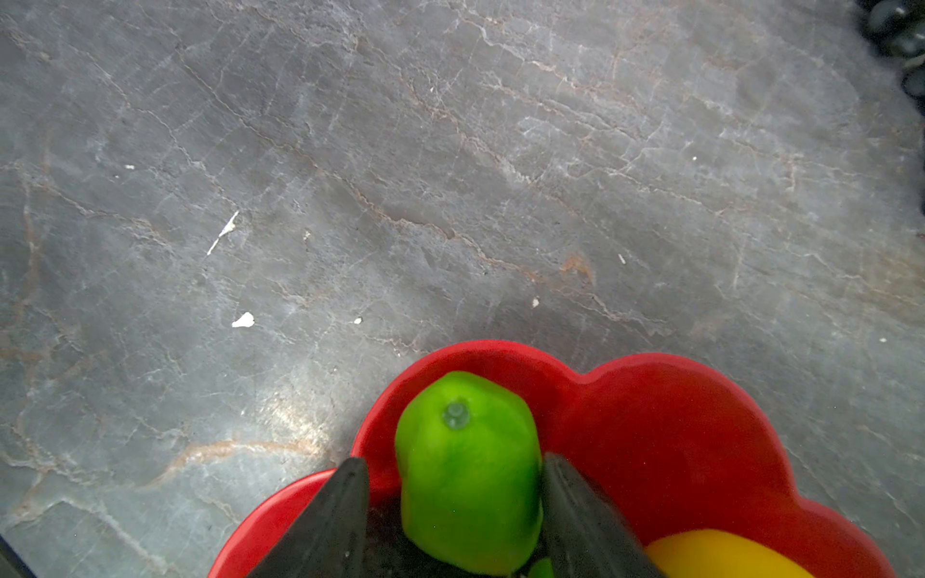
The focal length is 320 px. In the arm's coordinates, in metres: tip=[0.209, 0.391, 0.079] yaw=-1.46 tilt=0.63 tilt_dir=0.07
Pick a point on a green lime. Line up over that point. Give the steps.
Green lime: at (468, 475)
Where the gripper would land: (448, 471)
Gap right in the image ≈ 0.005 m
Gap up in the image ≈ 0.001 m
Image right, in the arm's axes = (cos(yaw), sin(yaw)) = (cos(-1.46), sin(-1.46)) = (0.111, -0.994)
Image up, in the arm's axes = (-sin(yaw), cos(yaw)) = (0.994, 0.111)
Move = gap right * image right + gap up * image up = 0.005 * (0.111, -0.994) + 0.001 * (0.994, 0.111) = (0.002, -0.005) m
Target = tip + move = (0.209, 0.391) + (0.002, -0.005) = (0.211, 0.386) m
Distance to move = sqrt(0.002^2 + (-0.005)^2) = 0.005 m
Lined up already (within 0.02 m)? 0.005 < 0.02, so yes
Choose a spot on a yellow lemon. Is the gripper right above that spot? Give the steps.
Yellow lemon: at (721, 555)
Where the gripper would land: (448, 471)
Gap right in the image ≈ 0.095 m
Gap up in the image ≈ -0.033 m
Image right, in the arm's axes = (cos(yaw), sin(yaw)) = (cos(-1.46), sin(-1.46)) = (0.111, -0.994)
Image up, in the arm's axes = (-sin(yaw), cos(yaw)) = (0.994, 0.111)
Move = gap right * image right + gap up * image up = 0.095 * (0.111, -0.994) + (-0.033) * (0.994, 0.111) = (-0.022, -0.098) m
Target = tip + move = (0.209, 0.391) + (-0.022, -0.098) = (0.187, 0.293) m
Distance to move = sqrt((-0.022)^2 + (-0.098)^2) = 0.100 m
Lined up (within 0.02 m)? 0.100 >= 0.02, so no
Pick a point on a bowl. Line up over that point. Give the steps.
Bowl: at (675, 400)
Where the gripper would land: (448, 471)
Gap right in the image ≈ 0.089 m
Gap up in the image ≈ 0.013 m
Image right, in the arm's axes = (cos(yaw), sin(yaw)) = (cos(-1.46), sin(-1.46)) = (0.111, -0.994)
Image up, in the arm's axes = (-sin(yaw), cos(yaw)) = (0.994, 0.111)
Move = gap right * image right + gap up * image up = 0.089 * (0.111, -0.994) + 0.013 * (0.994, 0.111) = (0.023, -0.087) m
Target = tip + move = (0.209, 0.391) + (0.023, -0.087) = (0.232, 0.304) m
Distance to move = sqrt(0.023^2 + (-0.087)^2) = 0.090 m
Lined up already (within 0.02 m)? 0.090 >= 0.02, so no
